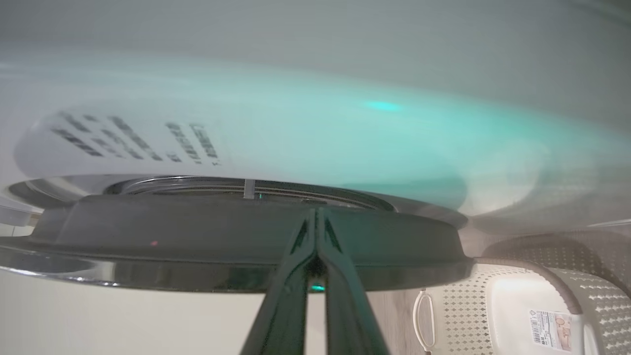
- depth of the point at [555, 322]: 380 mm
- distance from camera to the point at [550, 317]: 387 mm
- the point at [480, 319] depth from viewpoint: 504 mm
- sensor-to-point at [480, 320] distance: 503 mm
